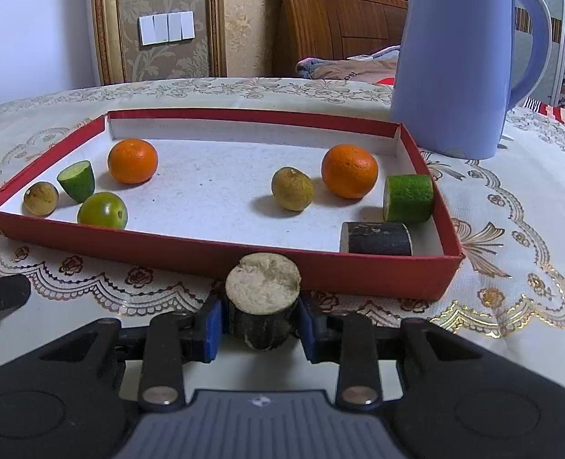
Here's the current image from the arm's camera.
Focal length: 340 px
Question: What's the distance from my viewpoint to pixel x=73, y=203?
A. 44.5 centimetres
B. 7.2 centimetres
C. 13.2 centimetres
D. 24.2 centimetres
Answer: D

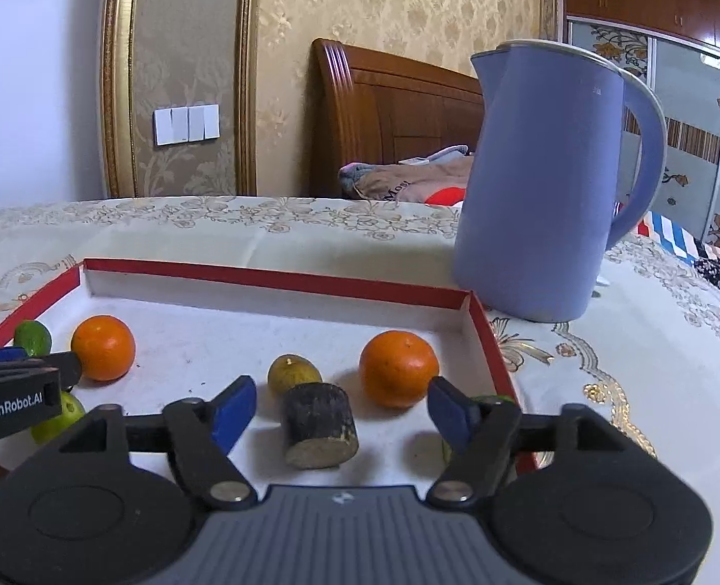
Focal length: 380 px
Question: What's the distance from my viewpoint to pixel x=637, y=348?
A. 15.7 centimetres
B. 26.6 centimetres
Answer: B

